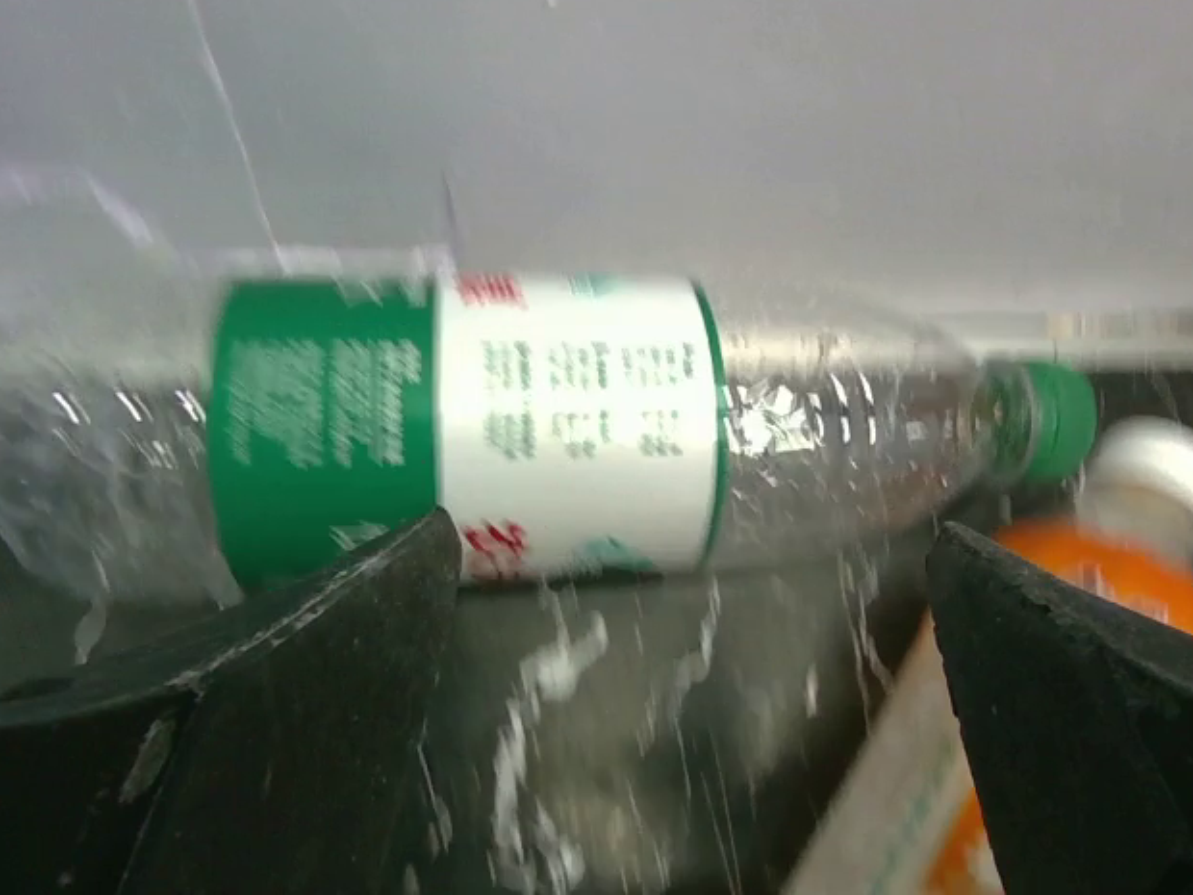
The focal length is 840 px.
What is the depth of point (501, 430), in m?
0.150
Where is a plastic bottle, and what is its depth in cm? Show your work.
Pixel: (643, 424)
Opposite edges: (527, 276), (544, 573)
Apparent size = √((544 - 527)² + (573 - 276)²) = 297 px
True size ≈ 5.8 cm
Distance from the camera = focal length · true size / apparent size = 840 · 5.8 / 297 = 16.4 cm
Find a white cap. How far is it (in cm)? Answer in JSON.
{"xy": [1153, 453], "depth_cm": 20.5}
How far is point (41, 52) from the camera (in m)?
0.148
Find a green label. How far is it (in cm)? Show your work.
Pixel: (326, 345)
Opposite edges: (208, 433), (433, 429)
Apparent size = √((433 - 208)² + (433 - 429)²) = 225 px
True size ≈ 3.7 cm
Distance from the camera = focal length · true size / apparent size = 840 · 3.7 / 225 = 13.8 cm
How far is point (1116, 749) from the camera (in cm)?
7.9
